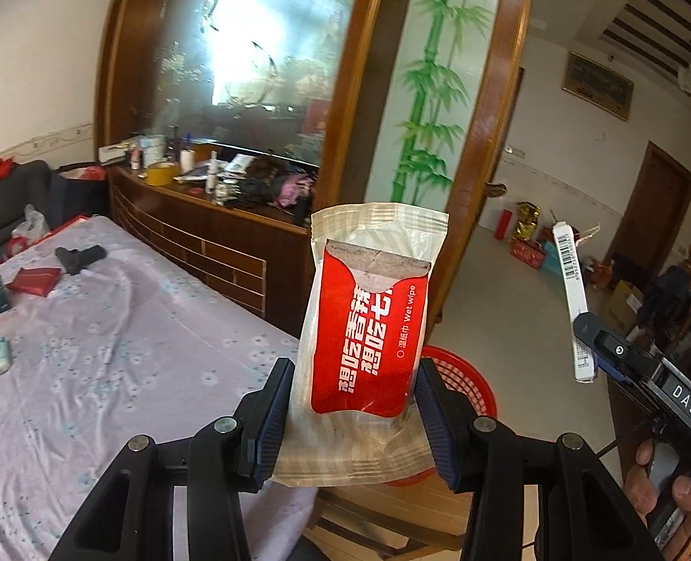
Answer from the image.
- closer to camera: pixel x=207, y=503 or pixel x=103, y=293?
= pixel x=207, y=503
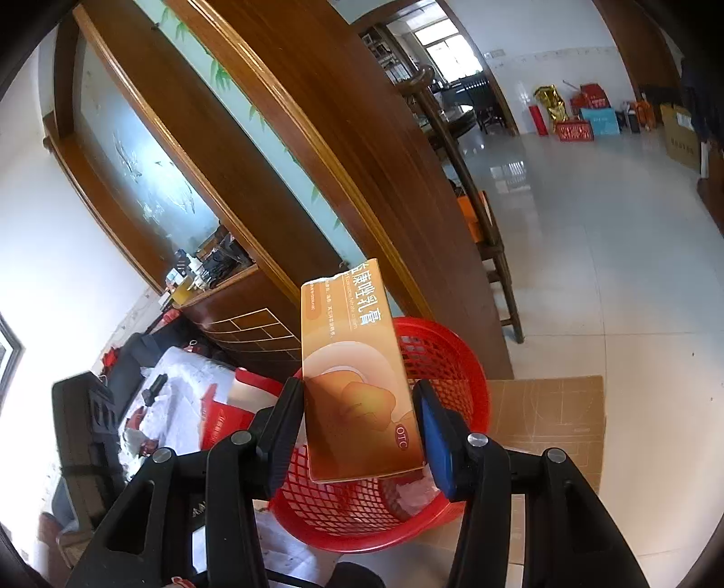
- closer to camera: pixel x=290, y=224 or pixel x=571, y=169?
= pixel x=290, y=224
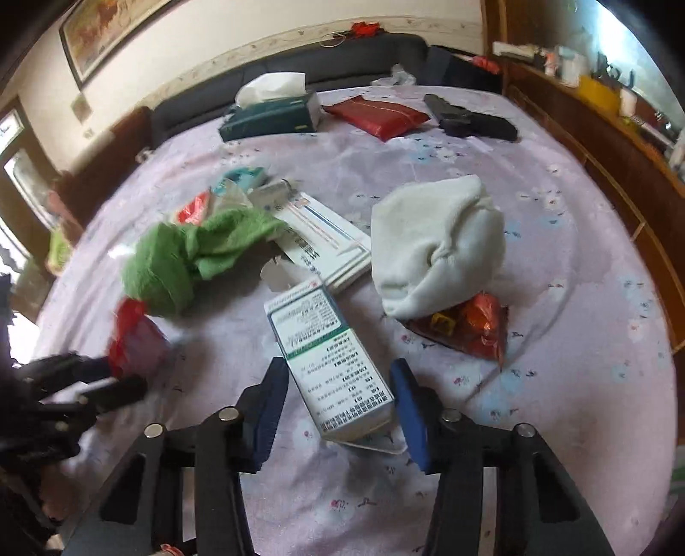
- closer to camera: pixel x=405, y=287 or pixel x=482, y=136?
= pixel x=405, y=287
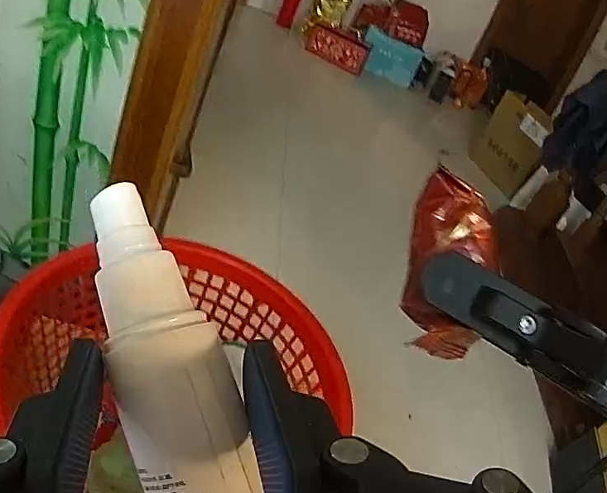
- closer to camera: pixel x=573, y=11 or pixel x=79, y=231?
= pixel x=79, y=231
